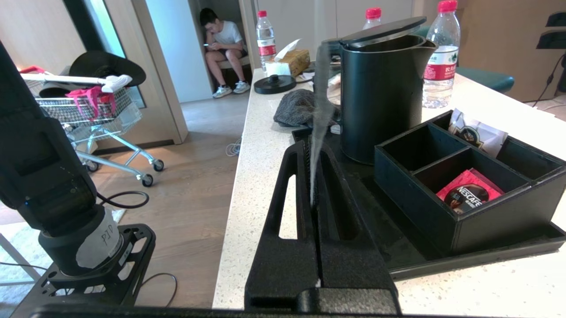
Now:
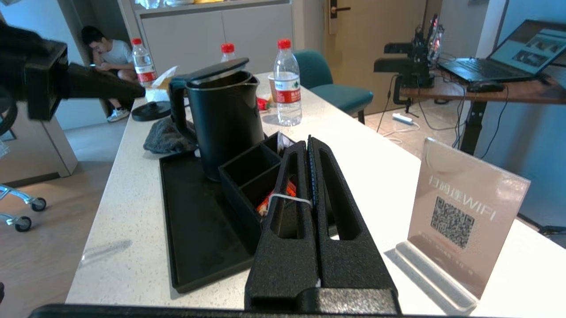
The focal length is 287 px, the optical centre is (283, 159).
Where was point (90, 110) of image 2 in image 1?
[200, 85]
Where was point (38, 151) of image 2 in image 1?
[161, 119]
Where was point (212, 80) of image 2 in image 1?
[377, 43]
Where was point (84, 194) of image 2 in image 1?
[193, 161]
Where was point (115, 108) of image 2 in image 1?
[220, 86]
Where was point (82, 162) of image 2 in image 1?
[191, 132]
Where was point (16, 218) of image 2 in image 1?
[143, 175]
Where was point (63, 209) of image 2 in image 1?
[176, 172]
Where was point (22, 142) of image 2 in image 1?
[150, 110]
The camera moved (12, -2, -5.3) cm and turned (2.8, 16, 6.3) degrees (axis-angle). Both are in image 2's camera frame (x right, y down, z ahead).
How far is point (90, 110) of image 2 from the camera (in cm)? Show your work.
Match in image 1: (200, 85)
Lens distortion: small
Without the rotation = (200, 85) rotated by (-2.8, -16, -6.3) degrees = (96, 106)
Parallax in x = 96 - 90 = 6 px, too small to triangulate
Estimated depth ≈ 318.8 cm
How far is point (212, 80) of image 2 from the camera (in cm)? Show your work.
Match in image 1: (377, 43)
Lens distortion: small
Without the rotation = (377, 43) rotated by (-2.8, -16, -6.3) degrees = (281, 59)
Parallax in x = 281 - 212 = 69 px
Pixels from centre = 281 - 283 = -2 px
Depth = (focal length × move right - pixels from centre × move ahead) / parallax = (287 × 12 - (-2) × (-5.3)) / 69 = (3444 - 10.6) / 69 = 3433.4 / 69 = 49.8 cm
